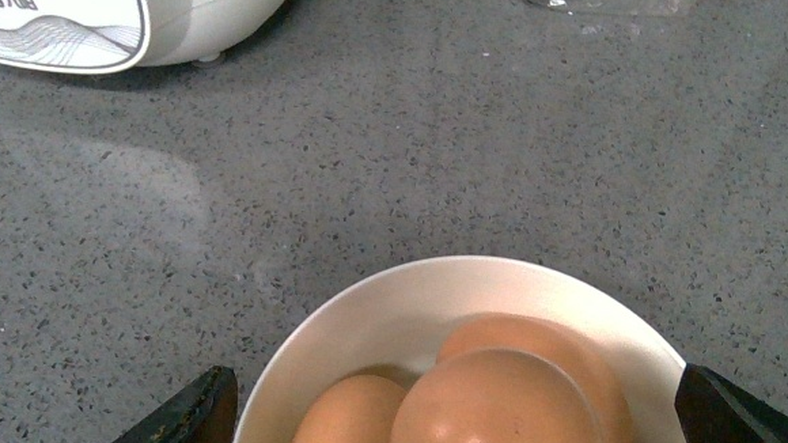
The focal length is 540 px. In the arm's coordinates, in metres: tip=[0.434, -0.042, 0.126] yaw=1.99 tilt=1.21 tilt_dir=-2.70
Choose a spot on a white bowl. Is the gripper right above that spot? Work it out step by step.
White bowl: at (386, 325)
Going straight down, the gripper lands at: (447, 382)
Offset right in the picture ~ -0.016 m
Offset up in the picture ~ 0.039 m
Picture right, in the arm's axes = (cos(yaw), sin(yaw)) = (cos(1.99), sin(1.99)) = (-0.407, 0.913)
Picture up, in the arm's axes = (-sin(yaw), cos(yaw)) = (-0.913, -0.407)
Move = offset right * picture right + offset up * picture up = -0.016 * (-0.407, 0.913) + 0.039 * (-0.913, -0.407) = (-0.029, -0.030) m
Target = tip + move = (0.434, -0.042) + (-0.029, -0.030) = (0.405, -0.072) m
Length of the move = sqrt((-0.029)**2 + (-0.030)**2) = 0.042 m
Lined up (within 0.02 m)? 0.042 >= 0.02, so no
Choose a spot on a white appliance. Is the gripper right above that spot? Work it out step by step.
White appliance: at (94, 2)
Going straight down, the gripper lands at: (447, 382)
Offset right in the picture ~ -0.138 m
Offset up in the picture ~ 0.173 m
Picture right, in the arm's axes = (cos(yaw), sin(yaw)) = (cos(1.99), sin(1.99)) = (-0.407, 0.913)
Picture up, in the arm's axes = (-sin(yaw), cos(yaw)) = (-0.913, -0.407)
Move = offset right * picture right + offset up * picture up = -0.138 * (-0.407, 0.913) + 0.173 * (-0.913, -0.407) = (-0.102, -0.196) m
Target = tip + move = (0.434, -0.042) + (-0.102, -0.196) = (0.332, -0.238) m
Length of the move = sqrt((-0.102)**2 + (-0.196)**2) = 0.221 m
Lined up (within 0.02 m)? 0.221 >= 0.02, so no
